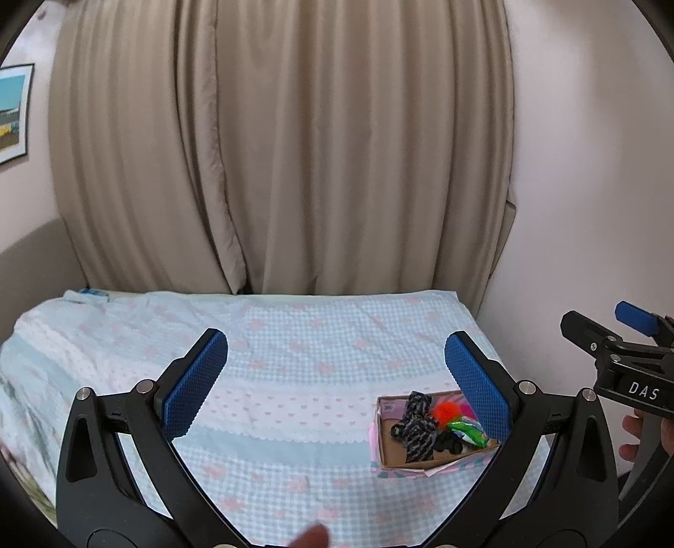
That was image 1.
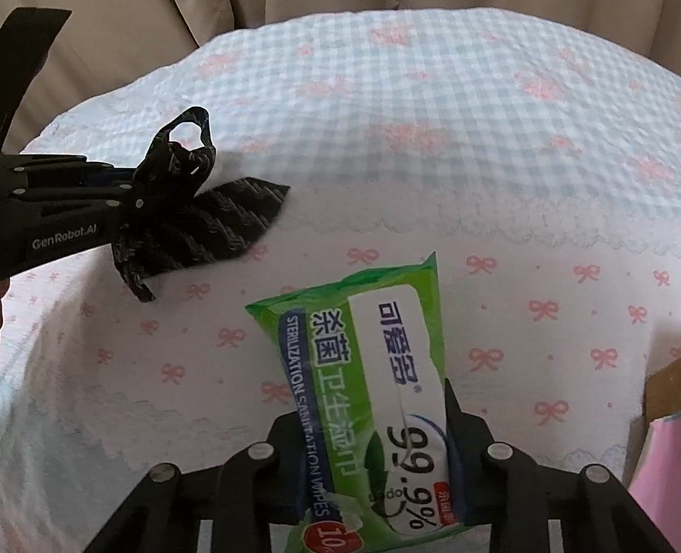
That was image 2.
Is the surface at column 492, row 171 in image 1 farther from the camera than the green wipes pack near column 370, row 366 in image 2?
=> Yep
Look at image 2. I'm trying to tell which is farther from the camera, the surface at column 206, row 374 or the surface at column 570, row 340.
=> The surface at column 206, row 374
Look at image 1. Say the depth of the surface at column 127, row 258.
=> 90.4 centimeters
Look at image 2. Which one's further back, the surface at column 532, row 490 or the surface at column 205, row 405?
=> The surface at column 205, row 405
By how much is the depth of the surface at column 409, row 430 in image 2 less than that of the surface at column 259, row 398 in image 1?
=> 50.9 centimeters
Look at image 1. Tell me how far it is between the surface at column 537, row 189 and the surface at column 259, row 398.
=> 104.1 centimeters
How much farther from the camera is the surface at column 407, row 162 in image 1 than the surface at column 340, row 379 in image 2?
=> 71.7 centimeters
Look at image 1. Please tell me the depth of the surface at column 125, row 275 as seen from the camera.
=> 95.2 centimeters
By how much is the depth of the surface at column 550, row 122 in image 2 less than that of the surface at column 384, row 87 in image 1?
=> 47.8 centimeters
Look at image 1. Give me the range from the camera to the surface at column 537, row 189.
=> 63.9 centimeters
